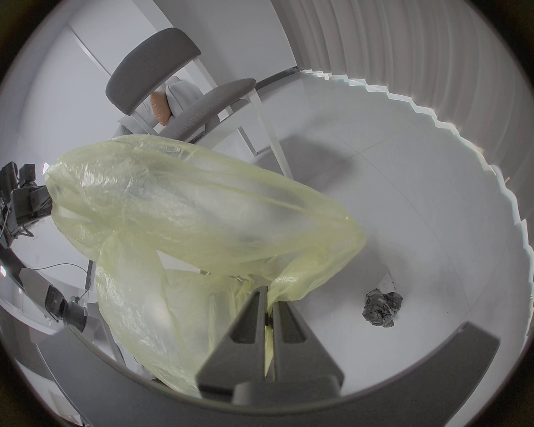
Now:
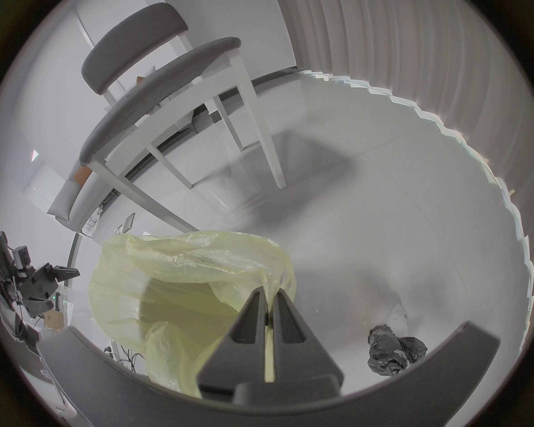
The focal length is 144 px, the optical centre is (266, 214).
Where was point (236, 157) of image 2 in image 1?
[251, 162]
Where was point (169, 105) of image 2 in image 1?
[209, 135]
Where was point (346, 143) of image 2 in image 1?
[344, 144]
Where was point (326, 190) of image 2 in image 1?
[328, 187]
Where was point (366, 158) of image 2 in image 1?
[361, 157]
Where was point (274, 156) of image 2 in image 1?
[285, 164]
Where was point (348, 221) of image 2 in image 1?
[345, 211]
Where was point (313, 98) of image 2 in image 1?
[315, 100]
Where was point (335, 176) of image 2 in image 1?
[335, 175]
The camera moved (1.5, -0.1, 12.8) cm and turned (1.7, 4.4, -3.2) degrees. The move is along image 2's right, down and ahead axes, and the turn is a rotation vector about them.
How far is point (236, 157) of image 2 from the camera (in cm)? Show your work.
In image 1: (251, 162)
Lens distortion: small
Without the rotation = (251, 162) rotated by (-1.7, -4.4, 3.2) degrees = (243, 165)
Shift in y = 165 − 157 = 8 px, too small to triangulate
Depth by eye ≈ 69.8 cm
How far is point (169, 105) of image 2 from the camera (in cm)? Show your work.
In image 1: (209, 135)
Lens distortion: too large to triangulate
Depth by eye ≈ 19.0 cm
